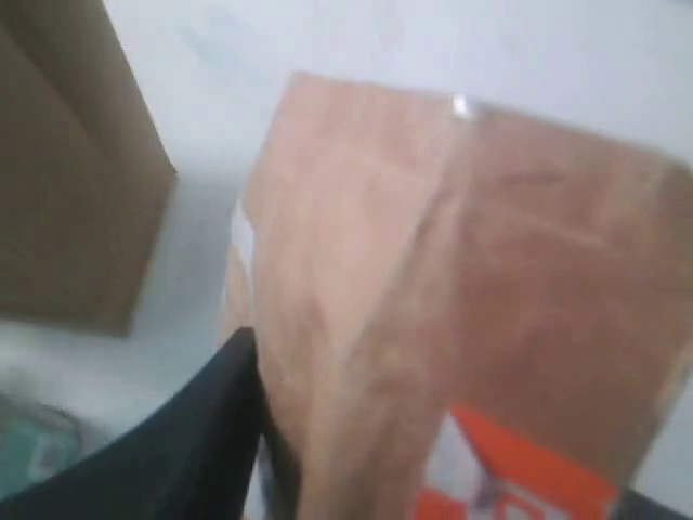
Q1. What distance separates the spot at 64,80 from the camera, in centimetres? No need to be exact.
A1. It's about 25 cm away.

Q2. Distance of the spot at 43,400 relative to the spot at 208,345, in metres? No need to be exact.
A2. I'd say 0.12 m.

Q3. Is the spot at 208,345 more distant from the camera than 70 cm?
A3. nope

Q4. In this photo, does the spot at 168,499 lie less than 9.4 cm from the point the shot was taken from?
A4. yep

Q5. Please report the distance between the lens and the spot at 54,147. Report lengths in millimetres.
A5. I'd say 260 mm.

